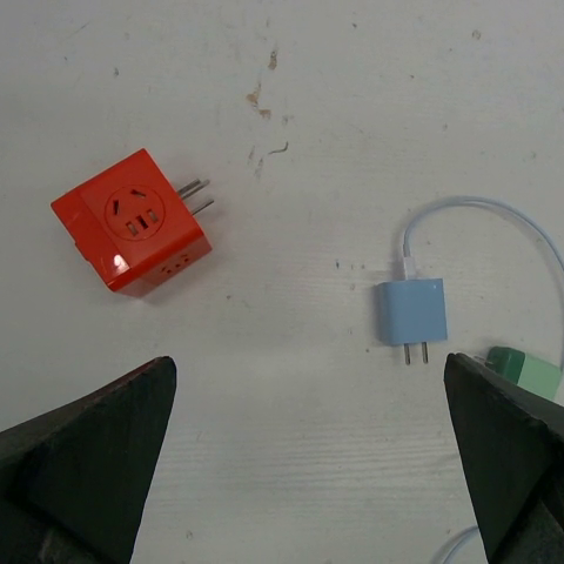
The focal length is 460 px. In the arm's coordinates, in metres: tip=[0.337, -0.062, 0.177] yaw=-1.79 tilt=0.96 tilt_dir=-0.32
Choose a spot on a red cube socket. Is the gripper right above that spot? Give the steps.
Red cube socket: at (132, 226)
Going straight down, the gripper lands at: (285, 348)
Error right in the image ≈ -0.087 m
Error up in the image ≈ 0.067 m
Image right, in the arm's axes = (cos(yaw), sin(yaw)) = (cos(-1.79), sin(-1.79)) = (-0.217, -0.976)
Image up, in the arm's axes = (-sin(yaw), cos(yaw)) = (0.976, -0.217)
Move = error right × image right + error up × image up = -0.087 × (-0.217, -0.976) + 0.067 × (0.976, -0.217) = (0.084, 0.070) m
Target = tip + move = (0.337, -0.062) + (0.084, 0.070) = (0.421, 0.008) m
Distance to move = √(0.084² + 0.070²) = 0.109 m
Lined up (within 0.02 m)? 0.109 ≥ 0.02, so no
